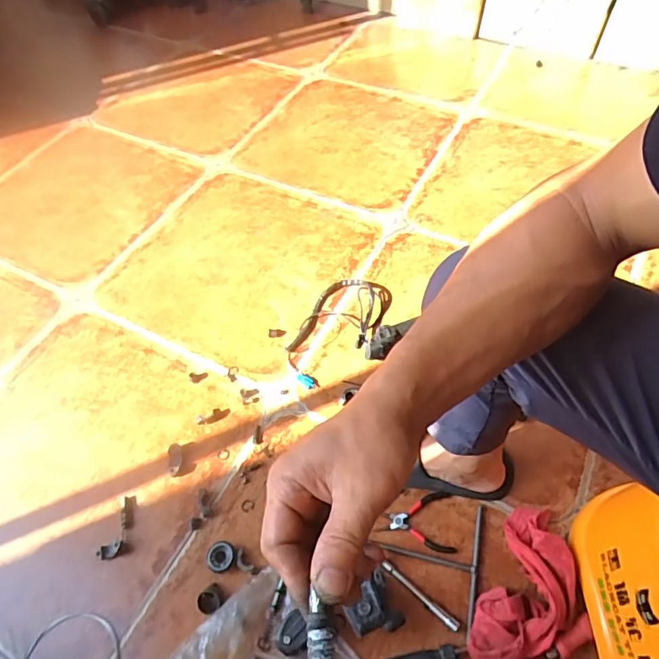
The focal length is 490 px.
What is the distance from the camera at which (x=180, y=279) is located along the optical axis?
98.7 cm

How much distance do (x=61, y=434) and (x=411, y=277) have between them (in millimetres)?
690

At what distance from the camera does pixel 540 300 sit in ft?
1.047

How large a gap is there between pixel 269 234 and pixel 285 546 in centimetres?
85.5

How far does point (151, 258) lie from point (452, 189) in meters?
0.673

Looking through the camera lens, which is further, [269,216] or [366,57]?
[366,57]

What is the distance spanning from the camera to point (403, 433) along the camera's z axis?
0.909 ft

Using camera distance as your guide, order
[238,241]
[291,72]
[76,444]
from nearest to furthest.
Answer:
[76,444]
[238,241]
[291,72]

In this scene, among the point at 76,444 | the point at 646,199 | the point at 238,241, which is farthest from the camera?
the point at 238,241

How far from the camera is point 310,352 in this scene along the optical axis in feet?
2.909

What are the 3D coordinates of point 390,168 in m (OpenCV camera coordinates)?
(0.141, -0.377, 1.140)

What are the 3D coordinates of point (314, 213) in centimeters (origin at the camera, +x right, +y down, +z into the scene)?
(-3.2, -25.6, 107.6)

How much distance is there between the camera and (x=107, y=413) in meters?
0.837

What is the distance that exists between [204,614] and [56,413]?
0.427 metres

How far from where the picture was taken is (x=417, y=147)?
116.4 cm

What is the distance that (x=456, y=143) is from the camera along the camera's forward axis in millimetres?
1162

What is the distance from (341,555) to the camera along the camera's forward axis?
0.243 m

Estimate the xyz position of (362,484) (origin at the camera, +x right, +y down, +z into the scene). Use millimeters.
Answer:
(17, 79, 250)

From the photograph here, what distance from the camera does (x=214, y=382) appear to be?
2.812 feet

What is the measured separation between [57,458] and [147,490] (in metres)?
0.172

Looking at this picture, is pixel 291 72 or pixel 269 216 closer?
pixel 269 216

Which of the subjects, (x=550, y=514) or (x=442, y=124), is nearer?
(x=550, y=514)

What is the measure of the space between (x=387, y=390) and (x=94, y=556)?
2.061ft
